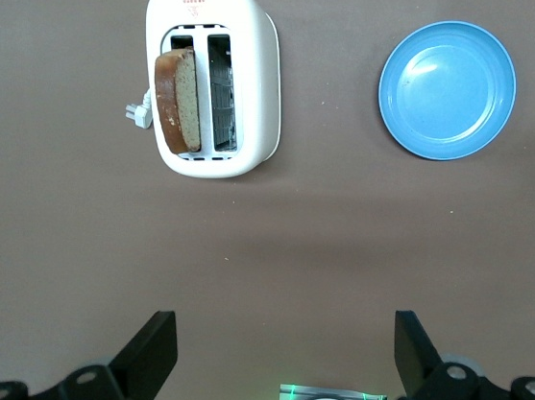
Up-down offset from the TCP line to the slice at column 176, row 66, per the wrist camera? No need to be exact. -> up by 15 centimeters
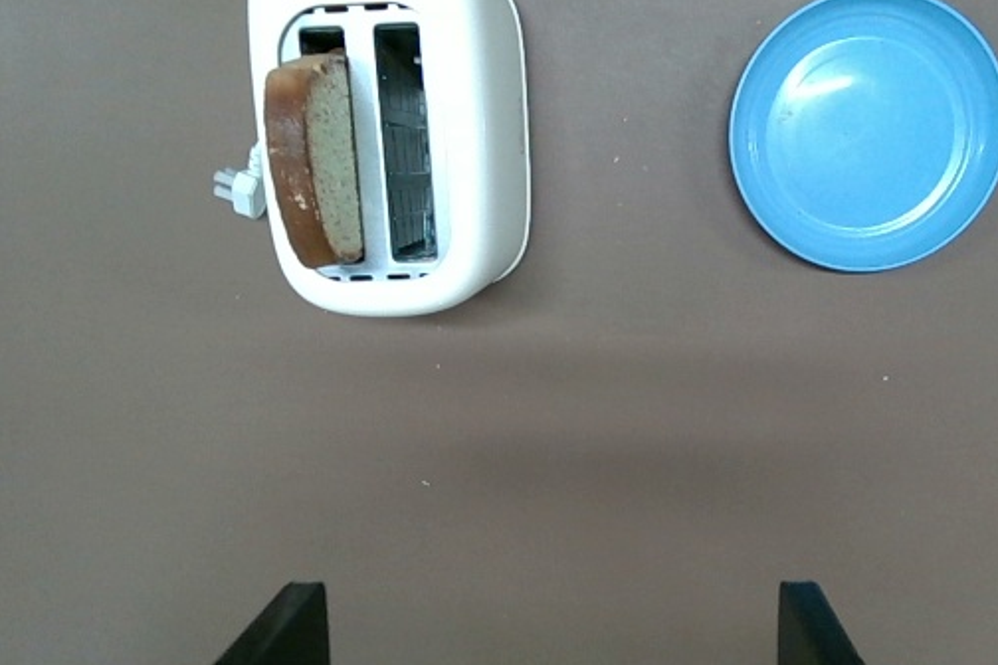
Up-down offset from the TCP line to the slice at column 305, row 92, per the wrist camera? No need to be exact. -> up by 15 centimeters
